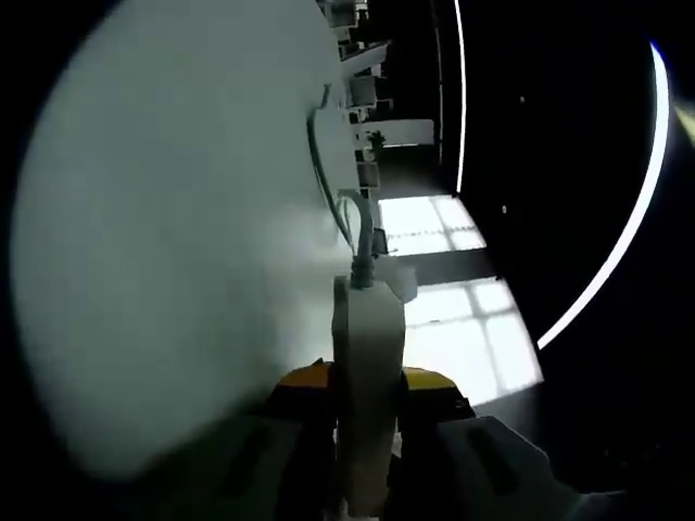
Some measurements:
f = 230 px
Compute the depth of the spot at pixel (373,172) in camera coordinates.
Answer: Roughly 298.2 cm
Quick one: how much further out is the spot at pixel (436,148) than the spot at pixel (224,344)?
Answer: Roughly 501.5 cm
Distance, the spot at pixel (436,148) to the spot at pixel (493,272)?
Answer: Roughly 365.7 cm
